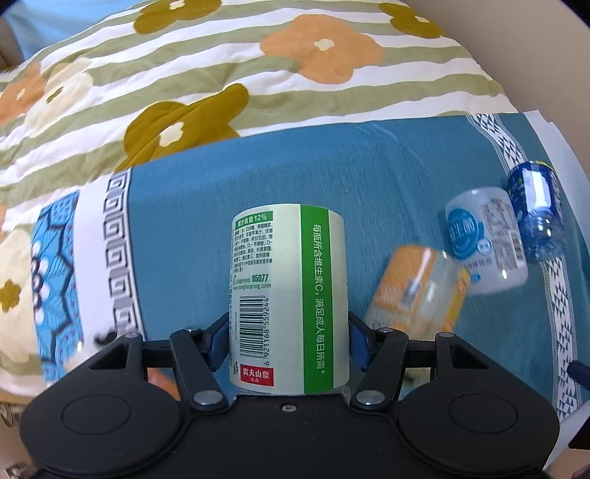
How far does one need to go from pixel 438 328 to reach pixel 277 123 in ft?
1.423

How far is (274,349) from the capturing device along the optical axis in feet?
0.353

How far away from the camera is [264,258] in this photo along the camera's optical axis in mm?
116

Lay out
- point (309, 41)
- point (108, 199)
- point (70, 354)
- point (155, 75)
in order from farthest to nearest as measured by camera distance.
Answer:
point (309, 41)
point (155, 75)
point (108, 199)
point (70, 354)

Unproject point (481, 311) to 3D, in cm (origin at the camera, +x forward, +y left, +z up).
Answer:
(20.2, -17.4, -5.0)

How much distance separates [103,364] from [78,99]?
28.49 inches

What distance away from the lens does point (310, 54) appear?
49.7 cm

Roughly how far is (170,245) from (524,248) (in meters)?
0.326

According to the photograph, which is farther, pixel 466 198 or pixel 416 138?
pixel 416 138

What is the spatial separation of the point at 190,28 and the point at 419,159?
672 millimetres

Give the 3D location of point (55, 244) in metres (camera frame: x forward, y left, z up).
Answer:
(0.195, 0.227, 0.012)

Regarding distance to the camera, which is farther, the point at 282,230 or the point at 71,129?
the point at 71,129

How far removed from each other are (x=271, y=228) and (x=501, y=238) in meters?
0.166

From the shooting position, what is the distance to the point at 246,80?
0.464m

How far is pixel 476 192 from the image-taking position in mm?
171

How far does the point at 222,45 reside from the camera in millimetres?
486

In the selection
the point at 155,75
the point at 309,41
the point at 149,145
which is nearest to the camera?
the point at 149,145

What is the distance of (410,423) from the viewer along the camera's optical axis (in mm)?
49

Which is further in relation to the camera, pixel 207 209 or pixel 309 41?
pixel 309 41

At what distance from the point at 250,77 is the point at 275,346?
1.778ft

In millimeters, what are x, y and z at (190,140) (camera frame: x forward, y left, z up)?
(423, 171, 200)

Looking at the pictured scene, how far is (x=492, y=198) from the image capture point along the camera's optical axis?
0.538 ft

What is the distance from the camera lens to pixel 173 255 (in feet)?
0.664
